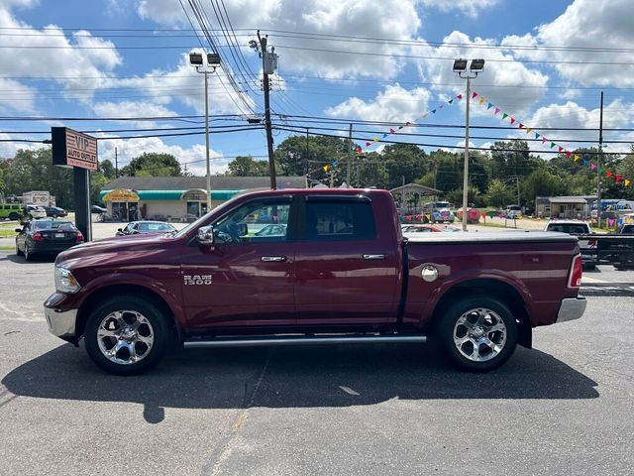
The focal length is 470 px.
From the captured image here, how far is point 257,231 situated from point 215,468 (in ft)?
7.81

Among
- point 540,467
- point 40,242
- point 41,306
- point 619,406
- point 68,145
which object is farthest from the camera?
point 68,145

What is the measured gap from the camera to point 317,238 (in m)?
4.83

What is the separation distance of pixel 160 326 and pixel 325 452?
7.24 ft

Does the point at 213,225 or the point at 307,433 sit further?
the point at 213,225

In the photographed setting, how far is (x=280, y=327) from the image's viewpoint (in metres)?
4.87

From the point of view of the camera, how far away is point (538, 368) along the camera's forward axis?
516cm

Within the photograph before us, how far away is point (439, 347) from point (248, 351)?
7.40 ft

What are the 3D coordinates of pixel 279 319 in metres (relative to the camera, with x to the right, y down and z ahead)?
(-0.38, 0.84, 4.83)

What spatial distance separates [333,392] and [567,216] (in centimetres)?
6686

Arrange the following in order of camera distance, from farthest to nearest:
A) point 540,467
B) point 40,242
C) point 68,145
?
point 68,145 > point 40,242 > point 540,467

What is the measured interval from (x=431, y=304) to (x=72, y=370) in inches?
151

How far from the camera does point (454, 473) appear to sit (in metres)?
3.07

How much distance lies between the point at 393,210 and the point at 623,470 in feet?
9.45

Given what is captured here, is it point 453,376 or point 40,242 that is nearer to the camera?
point 453,376

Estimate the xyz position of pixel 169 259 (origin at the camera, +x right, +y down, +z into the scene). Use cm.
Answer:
(-147, 21, 469)

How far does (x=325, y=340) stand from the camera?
4.73 meters

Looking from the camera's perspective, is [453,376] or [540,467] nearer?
[540,467]

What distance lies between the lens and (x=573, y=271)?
4.93m

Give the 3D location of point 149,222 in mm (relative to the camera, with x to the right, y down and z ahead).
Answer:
(-6877, -629, 19266)

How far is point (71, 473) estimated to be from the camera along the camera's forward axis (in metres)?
3.04

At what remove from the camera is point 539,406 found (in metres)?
4.17

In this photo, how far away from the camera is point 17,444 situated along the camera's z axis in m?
3.41
